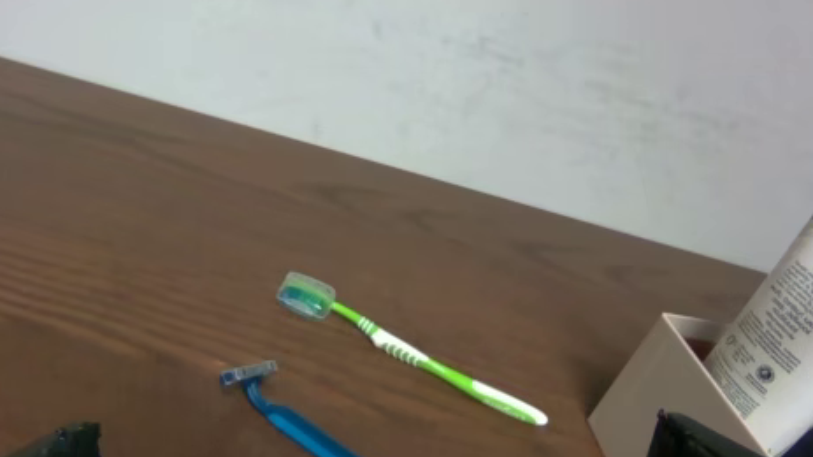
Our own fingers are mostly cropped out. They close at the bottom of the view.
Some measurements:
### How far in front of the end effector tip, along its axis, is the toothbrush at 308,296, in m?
About 0.251 m along the axis.

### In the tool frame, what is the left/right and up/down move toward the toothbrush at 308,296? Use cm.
The gripper should go 3.6 cm to the left and 12.2 cm down.

